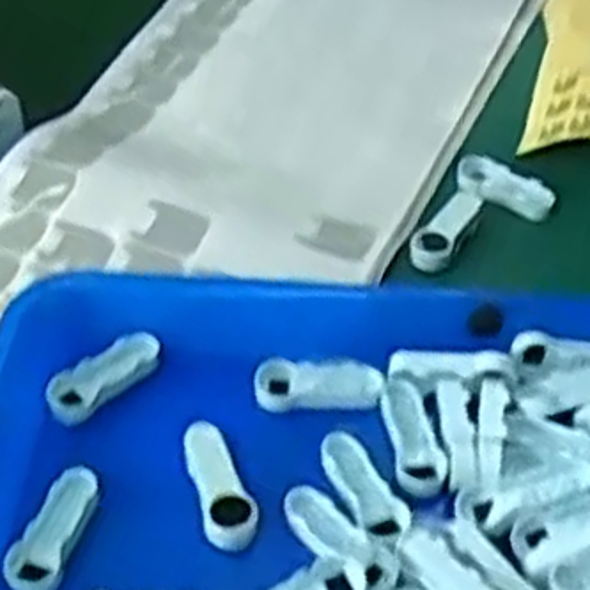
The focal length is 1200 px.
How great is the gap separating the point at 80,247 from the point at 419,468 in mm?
198

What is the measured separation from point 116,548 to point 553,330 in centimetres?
19.4

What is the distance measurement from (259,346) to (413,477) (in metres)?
0.08

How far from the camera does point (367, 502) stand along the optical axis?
44.6 centimetres

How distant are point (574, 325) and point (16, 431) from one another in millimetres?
226

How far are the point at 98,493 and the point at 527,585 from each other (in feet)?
0.52

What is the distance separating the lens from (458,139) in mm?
598

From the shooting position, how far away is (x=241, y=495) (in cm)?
44.2

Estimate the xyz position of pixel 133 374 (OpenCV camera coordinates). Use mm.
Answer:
(-65, 32, 485)

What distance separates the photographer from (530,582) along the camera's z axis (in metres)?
0.41

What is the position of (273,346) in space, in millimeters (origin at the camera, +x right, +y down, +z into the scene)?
(-9, 21, 491)

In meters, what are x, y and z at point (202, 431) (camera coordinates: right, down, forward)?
(-0.035, 0.052, 0.460)

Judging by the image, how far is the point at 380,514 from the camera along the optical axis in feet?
1.46

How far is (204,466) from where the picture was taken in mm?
448

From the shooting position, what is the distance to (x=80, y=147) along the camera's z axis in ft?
1.96

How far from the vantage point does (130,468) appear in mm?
458

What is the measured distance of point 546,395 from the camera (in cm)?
47.6

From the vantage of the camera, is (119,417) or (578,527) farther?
(119,417)

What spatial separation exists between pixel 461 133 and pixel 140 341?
20.8cm
